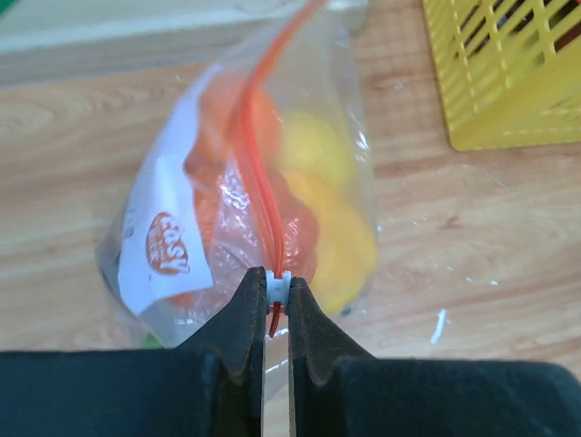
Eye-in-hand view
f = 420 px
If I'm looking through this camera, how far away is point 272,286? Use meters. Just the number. 0.13
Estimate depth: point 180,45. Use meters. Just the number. 0.39
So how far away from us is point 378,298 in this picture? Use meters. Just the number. 0.39
